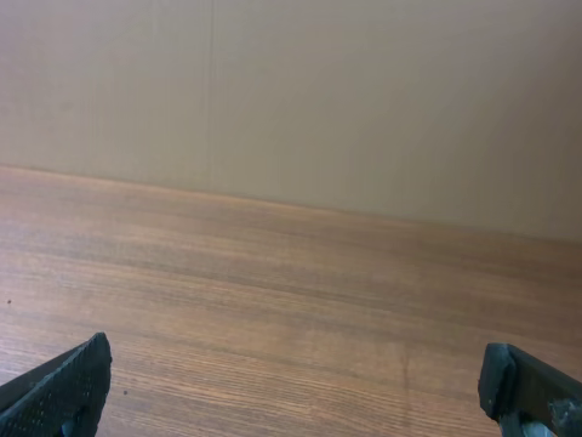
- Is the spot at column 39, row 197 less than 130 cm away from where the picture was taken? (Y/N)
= Y.
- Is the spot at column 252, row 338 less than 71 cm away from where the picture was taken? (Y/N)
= Y.
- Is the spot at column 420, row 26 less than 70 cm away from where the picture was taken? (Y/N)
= Y.
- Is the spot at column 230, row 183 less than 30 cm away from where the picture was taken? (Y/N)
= N.
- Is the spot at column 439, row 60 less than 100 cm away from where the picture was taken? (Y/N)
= Y.
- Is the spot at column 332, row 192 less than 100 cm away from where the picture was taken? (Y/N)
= Y.
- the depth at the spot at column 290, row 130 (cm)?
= 59.8
